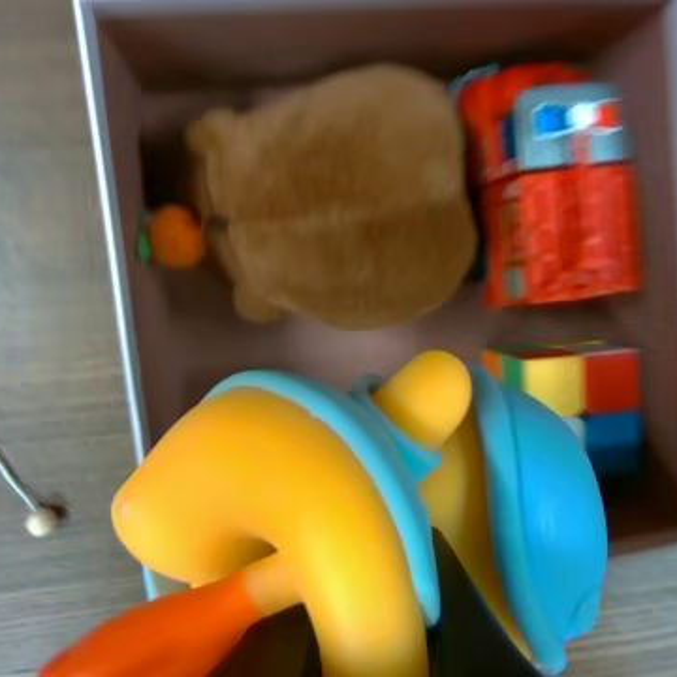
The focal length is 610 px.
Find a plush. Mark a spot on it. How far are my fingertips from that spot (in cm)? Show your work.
Where the fingertips would meet: at (376, 555), depth ≈ 9.5 cm
Plush: at (330, 170), depth ≈ 19.0 cm
Forward = object depth − fingertip depth = 19.0 − 9.5 = 9.5 cm
Right of the fingertips ≈ -1.5 cm
Down from the fingertips ≈ -8.7 cm
Straight-line distance = √(forward² + right² + down²) = √(9.5² + (-1.5)² + (-8.7)²) = 13.0 cm
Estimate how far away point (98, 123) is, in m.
0.173
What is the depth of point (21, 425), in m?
0.256
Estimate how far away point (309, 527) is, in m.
0.071
